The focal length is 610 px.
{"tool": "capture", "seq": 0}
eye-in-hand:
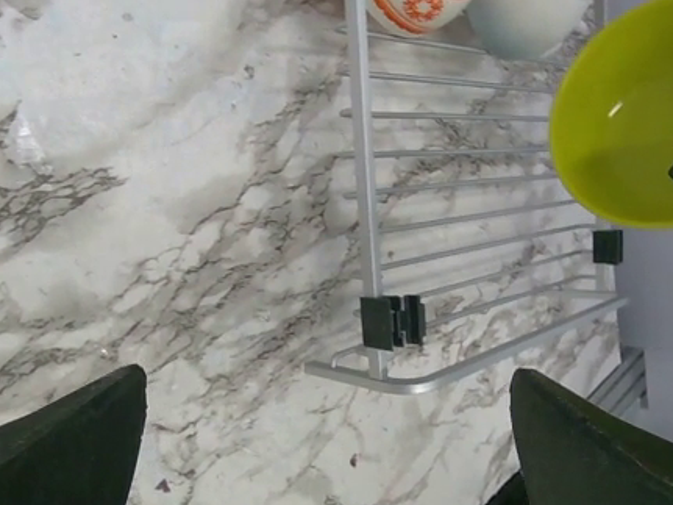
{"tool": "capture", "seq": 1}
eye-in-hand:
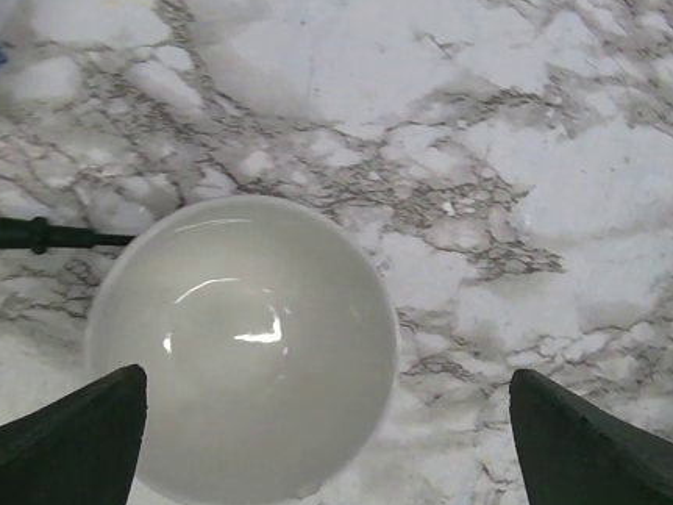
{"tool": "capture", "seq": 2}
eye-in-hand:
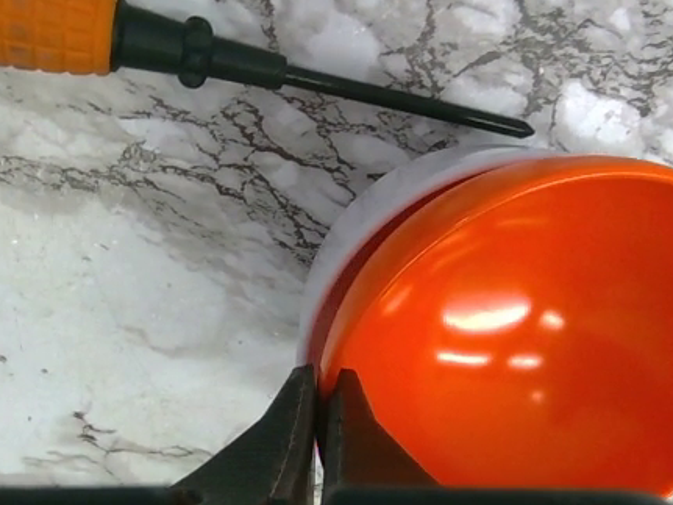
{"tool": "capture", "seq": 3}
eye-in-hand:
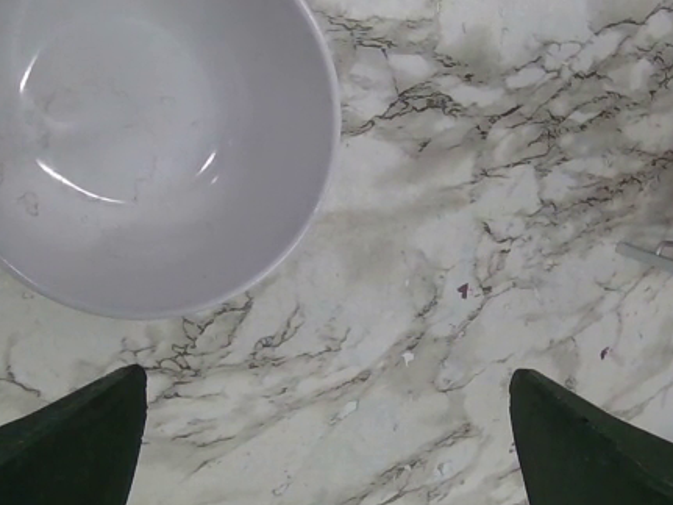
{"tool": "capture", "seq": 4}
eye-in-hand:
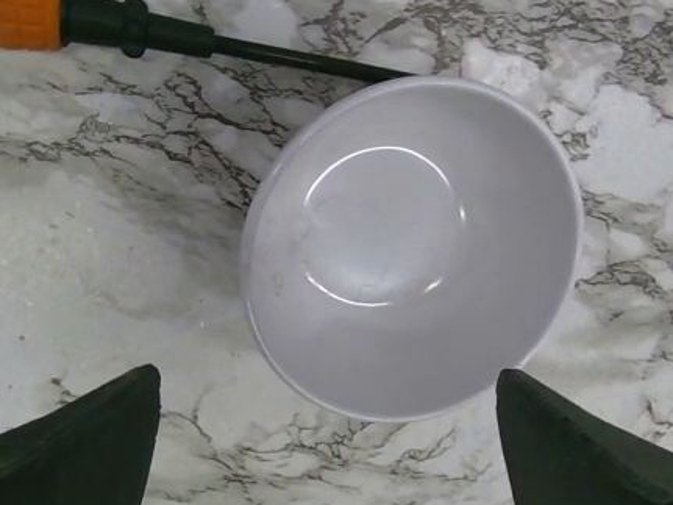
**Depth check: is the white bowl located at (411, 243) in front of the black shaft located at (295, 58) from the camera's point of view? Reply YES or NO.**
NO.

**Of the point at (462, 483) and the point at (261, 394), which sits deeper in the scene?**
point at (462, 483)

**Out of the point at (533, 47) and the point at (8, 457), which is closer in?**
point at (8, 457)

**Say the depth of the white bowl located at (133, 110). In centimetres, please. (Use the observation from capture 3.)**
21.3

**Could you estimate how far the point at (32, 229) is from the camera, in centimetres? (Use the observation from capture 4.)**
20.7

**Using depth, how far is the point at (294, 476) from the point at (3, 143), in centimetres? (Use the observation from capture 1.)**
19.5

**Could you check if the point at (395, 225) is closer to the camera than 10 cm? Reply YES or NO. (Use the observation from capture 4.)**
NO.

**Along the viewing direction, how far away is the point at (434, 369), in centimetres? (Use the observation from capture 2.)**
18.1

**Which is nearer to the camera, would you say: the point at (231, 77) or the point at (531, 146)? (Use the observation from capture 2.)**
point at (231, 77)

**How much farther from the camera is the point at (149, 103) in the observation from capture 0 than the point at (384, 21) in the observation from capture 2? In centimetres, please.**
15.4

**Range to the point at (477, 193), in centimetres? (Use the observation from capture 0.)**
53.0

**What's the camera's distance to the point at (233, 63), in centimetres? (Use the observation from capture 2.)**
15.9

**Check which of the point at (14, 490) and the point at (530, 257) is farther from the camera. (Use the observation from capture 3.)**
point at (530, 257)

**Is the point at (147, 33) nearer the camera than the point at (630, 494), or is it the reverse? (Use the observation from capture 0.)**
point at (630, 494)

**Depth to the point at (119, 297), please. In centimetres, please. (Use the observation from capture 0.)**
32.1

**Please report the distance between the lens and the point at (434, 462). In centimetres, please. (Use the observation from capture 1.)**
36.5

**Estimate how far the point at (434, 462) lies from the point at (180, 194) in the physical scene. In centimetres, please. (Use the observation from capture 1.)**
21.6

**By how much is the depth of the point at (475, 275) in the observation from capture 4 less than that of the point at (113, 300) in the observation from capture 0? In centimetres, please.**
8.7

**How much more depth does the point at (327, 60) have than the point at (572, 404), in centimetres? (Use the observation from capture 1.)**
20.9

